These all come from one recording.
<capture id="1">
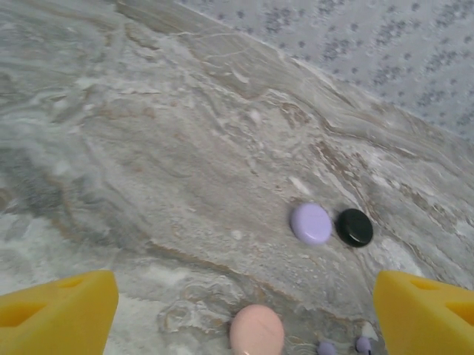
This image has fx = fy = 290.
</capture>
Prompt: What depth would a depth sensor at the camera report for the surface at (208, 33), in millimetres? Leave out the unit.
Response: 438

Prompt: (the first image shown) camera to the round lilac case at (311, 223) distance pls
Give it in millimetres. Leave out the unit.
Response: 325

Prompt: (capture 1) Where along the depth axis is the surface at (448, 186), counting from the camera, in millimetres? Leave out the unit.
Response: 512

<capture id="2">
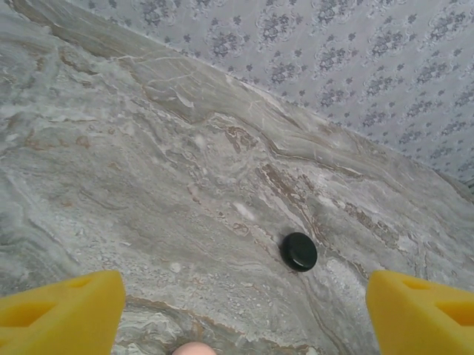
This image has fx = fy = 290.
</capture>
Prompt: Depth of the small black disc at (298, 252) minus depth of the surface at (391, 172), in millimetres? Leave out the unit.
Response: -249

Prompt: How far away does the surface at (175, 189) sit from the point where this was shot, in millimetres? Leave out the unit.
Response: 338

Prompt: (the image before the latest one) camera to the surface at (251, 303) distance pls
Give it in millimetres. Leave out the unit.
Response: 275

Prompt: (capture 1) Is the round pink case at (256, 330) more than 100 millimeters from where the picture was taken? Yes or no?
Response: yes

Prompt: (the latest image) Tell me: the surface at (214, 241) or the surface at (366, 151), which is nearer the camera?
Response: surface at (214, 241)

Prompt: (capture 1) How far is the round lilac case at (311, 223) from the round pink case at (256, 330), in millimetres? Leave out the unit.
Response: 129

